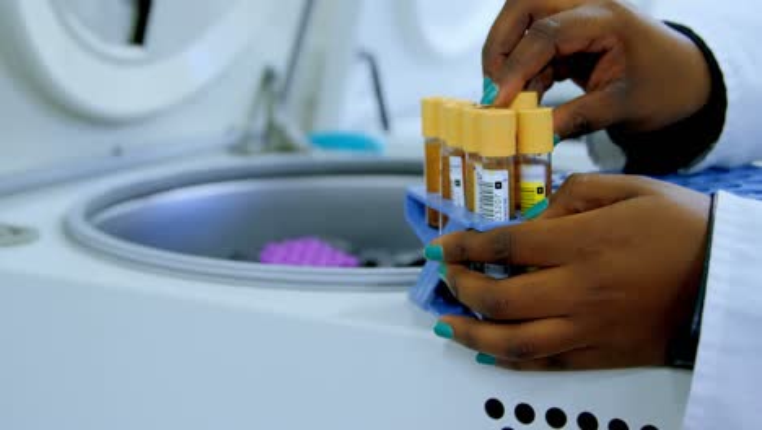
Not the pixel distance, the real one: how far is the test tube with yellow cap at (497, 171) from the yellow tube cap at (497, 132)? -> 1.9 cm
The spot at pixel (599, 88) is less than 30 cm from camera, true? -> no
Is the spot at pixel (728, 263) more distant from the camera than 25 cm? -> yes
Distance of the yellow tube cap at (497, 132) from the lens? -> 56.6 cm
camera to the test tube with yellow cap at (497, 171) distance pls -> 57.3 cm
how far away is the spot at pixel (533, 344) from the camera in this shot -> 55.7 cm
